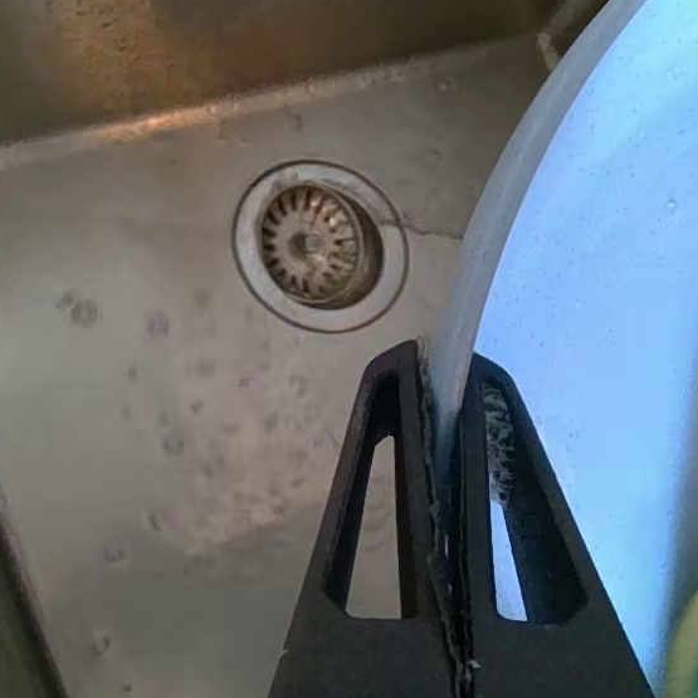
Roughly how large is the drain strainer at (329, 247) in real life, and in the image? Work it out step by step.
Physical size: about 11.8 cm
Opposite edges: (234, 247), (404, 247)
Apparent size = 404 - 234 = 170 px
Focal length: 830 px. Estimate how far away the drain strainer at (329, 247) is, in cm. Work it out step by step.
Distance from the camera = focal length * physical size / apparent size = 830 * 11.8 / 170 = 57.6 cm
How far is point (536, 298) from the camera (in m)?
0.15
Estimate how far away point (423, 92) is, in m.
0.58
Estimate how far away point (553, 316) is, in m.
0.15
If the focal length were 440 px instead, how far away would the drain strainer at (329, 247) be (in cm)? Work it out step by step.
Distance from the camera = focal length * physical size / apparent size = 440 * 11.8 / 170 = 30.5 cm
